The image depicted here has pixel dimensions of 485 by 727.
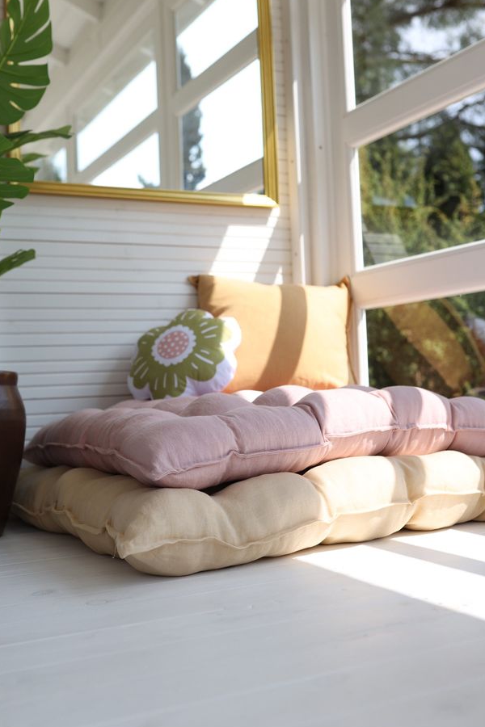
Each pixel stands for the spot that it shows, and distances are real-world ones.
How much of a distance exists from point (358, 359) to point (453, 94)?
41.0 inches

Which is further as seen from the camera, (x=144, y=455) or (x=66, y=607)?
(x=144, y=455)

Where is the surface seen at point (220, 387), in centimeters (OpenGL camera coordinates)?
(-7, -8, -279)

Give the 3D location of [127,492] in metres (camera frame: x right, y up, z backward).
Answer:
(-0.24, -0.27, -1.76)

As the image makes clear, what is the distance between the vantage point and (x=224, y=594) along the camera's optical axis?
150 cm

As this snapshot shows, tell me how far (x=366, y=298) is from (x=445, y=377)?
522 millimetres

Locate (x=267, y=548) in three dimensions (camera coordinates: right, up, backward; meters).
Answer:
(0.05, -0.38, -1.73)

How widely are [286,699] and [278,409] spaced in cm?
100

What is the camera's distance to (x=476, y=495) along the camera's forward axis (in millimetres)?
2019

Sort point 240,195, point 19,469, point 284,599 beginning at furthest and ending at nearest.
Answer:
point 240,195
point 19,469
point 284,599

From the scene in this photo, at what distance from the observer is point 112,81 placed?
122 inches

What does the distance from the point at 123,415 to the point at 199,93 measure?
5.41 ft

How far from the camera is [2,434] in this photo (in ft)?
7.06

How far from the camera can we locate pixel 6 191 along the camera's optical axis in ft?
7.65

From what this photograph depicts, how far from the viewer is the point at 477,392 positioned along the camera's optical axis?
2.69m

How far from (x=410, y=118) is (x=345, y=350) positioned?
33.7 inches

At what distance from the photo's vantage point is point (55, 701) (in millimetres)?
1020

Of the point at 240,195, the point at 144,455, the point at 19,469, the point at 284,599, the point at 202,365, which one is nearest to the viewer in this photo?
the point at 284,599

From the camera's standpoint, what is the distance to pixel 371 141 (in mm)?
3183

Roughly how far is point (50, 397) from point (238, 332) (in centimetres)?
71

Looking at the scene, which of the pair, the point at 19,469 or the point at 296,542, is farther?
the point at 19,469

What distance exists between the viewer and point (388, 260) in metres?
3.11

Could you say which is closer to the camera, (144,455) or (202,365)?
(144,455)
